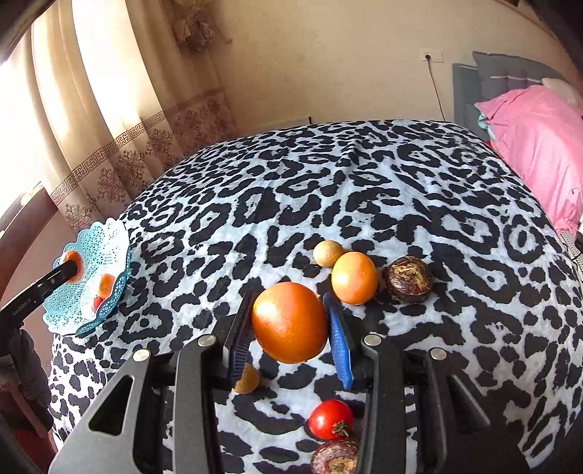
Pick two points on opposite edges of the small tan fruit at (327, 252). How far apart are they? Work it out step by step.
True size: about 2.7 cm
Endpoints: (317, 264), (337, 242)
Apparent size = sqrt((337 - 317)^2 + (264 - 242)^2) = 30 px
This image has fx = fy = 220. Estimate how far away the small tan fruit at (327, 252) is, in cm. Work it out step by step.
Distance from the camera = focal length * true size / apparent size = 220 * 2.7 / 30 = 19.8 cm
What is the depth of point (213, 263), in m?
0.248
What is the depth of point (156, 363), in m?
0.065
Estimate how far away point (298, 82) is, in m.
1.276
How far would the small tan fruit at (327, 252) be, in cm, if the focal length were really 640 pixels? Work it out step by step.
Distance from the camera = focal length * true size / apparent size = 640 * 2.7 / 30 = 57.6 cm
